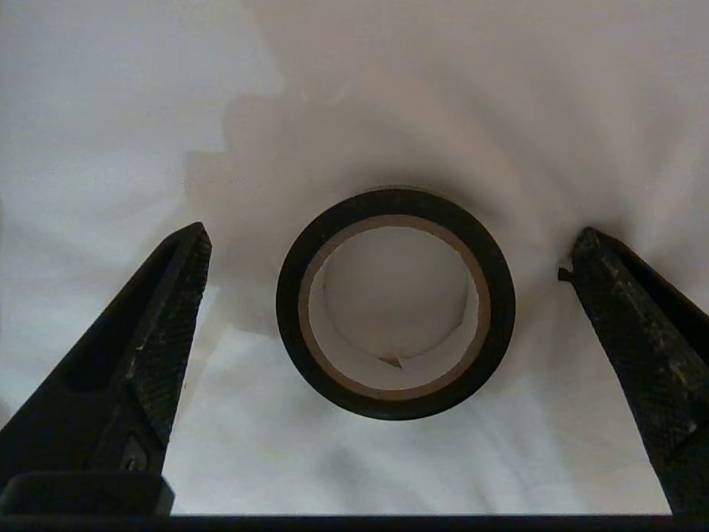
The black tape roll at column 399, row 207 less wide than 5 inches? yep
